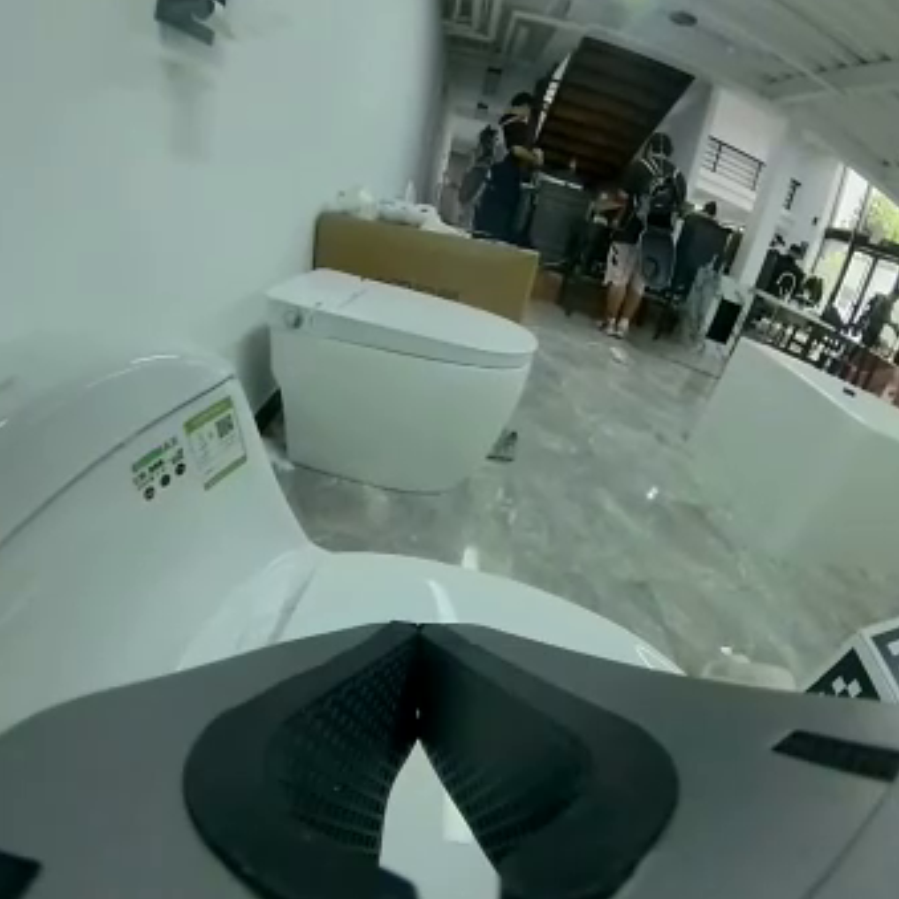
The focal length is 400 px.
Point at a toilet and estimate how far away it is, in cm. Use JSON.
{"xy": [401, 385], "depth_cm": 96.6}
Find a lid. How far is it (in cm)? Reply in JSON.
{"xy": [338, 306], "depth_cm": 94.7}
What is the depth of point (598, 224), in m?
3.67
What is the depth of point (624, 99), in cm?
362.3
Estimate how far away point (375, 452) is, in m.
1.10
